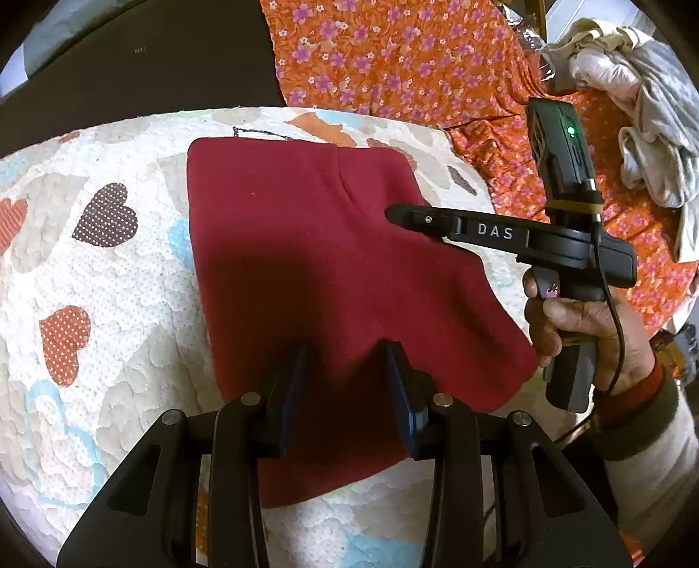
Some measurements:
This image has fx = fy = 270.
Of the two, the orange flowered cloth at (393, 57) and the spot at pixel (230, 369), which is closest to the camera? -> That would be the spot at pixel (230, 369).
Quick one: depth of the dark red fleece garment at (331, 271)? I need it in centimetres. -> Roughly 16.1 cm.
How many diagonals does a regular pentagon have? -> A regular pentagon has five diagonals.
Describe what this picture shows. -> A dark red piece of fabric lies on a quilted cover with printed hearts, while a hand holds a black device marked "DAS" over it and black gripper jaws reach in from the bottom.
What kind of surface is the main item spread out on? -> It is spread out on a pale quilted cover.
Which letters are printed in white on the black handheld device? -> The letters printed on it are "DAS".
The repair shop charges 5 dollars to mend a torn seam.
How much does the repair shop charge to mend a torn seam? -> 5 dollars
